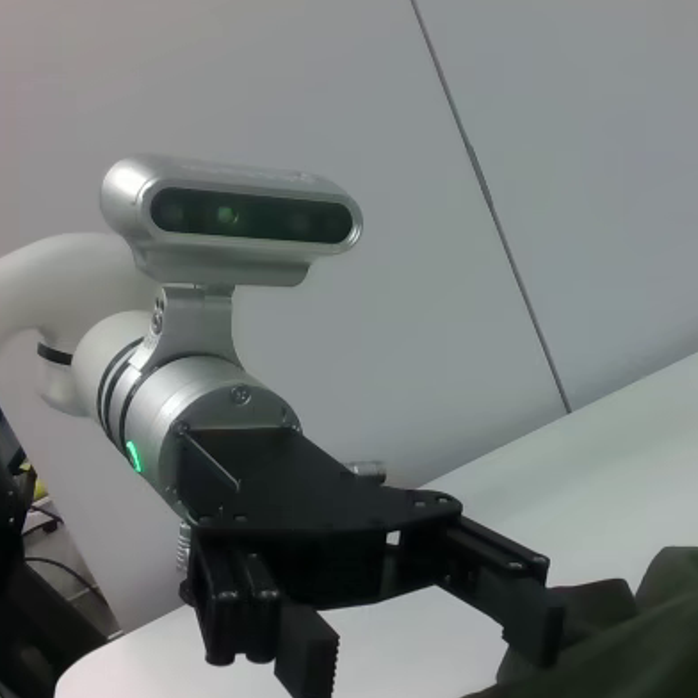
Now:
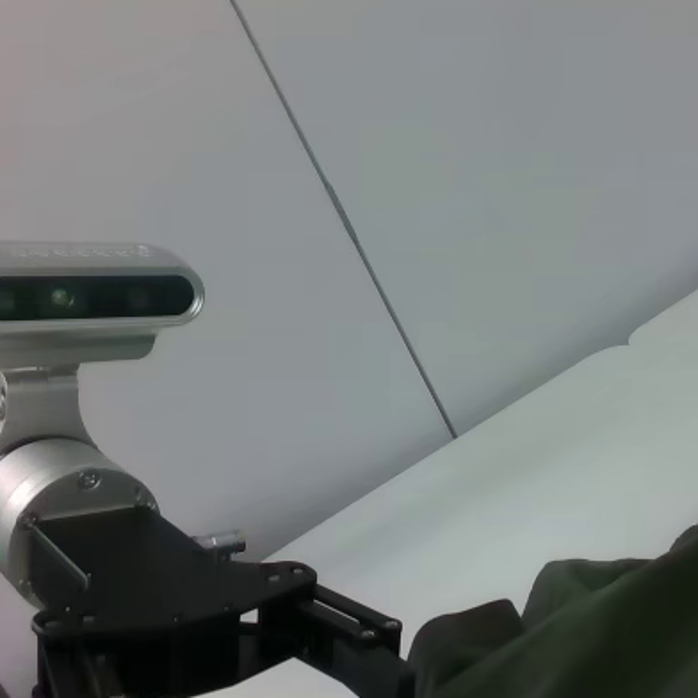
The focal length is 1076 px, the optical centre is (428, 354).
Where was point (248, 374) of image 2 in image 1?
[371, 328]
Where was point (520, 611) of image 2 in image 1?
[634, 594]
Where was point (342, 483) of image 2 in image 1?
[452, 445]
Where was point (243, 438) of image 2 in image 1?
[359, 391]
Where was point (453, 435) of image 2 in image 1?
[567, 409]
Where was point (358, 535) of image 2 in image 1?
[466, 498]
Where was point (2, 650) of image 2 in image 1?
[113, 570]
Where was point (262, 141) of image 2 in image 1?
[408, 96]
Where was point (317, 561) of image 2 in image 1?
hidden
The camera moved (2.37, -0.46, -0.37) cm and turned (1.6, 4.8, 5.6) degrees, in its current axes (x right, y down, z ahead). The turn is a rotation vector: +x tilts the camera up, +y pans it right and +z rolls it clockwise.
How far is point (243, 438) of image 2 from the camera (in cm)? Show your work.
Same point in image 1: (359, 391)
Lens distortion: small
Corrected for the turn = (359, 391) rotated by (-1.6, -4.8, -5.6) degrees = (273, 433)
Shift in x = 273 − 243 = 30 px
Pixels from centre = 273 − 428 = -155 px
Depth = (focal length × move right − pixels from centre × move ahead) / shift = (1076 × 2.37 − (-155) × (-0.37)) / 30 = (2550.12 − 57.35) / 30 = 2492.77 / 30 = 83.1 cm
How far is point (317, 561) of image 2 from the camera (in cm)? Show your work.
Same point in image 1: hidden, so can't triangulate
Depth ≈ 77.7 cm
